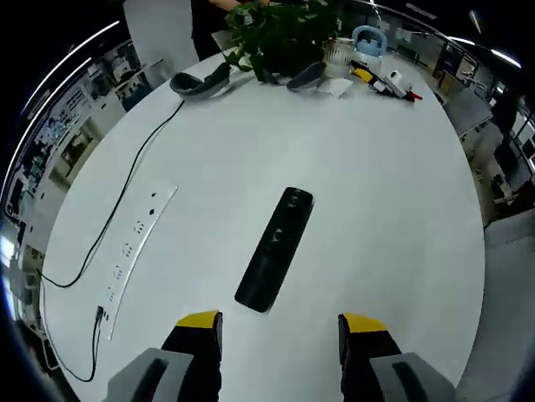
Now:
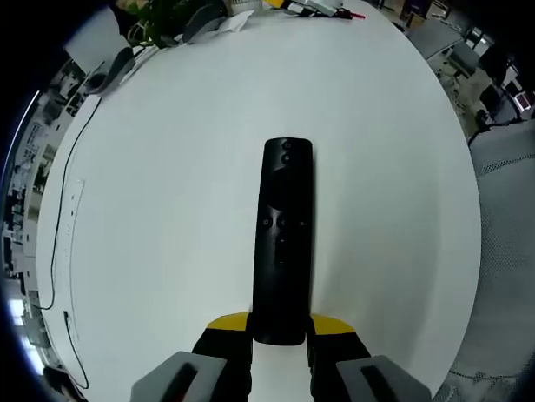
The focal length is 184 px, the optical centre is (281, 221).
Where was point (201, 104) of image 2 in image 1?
[336, 174]
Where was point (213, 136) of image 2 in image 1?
[351, 207]
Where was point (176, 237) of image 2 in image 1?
[325, 277]
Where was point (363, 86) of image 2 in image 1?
[431, 187]
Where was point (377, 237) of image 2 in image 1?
[432, 287]
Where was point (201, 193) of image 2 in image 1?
[346, 249]
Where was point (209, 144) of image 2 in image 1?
[350, 213]
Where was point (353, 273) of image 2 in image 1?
[420, 306]
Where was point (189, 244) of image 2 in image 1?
[336, 284]
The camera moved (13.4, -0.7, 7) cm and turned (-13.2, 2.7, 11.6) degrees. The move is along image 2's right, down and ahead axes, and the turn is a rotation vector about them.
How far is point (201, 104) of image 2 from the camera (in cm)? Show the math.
Same point in image 1: (336, 174)
Lens distortion: too large to triangulate
Estimated depth ≈ 15.9 cm
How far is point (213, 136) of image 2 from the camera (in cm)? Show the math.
Same point in image 1: (351, 207)
Lens distortion: too large to triangulate
Estimated depth ≈ 14.9 cm
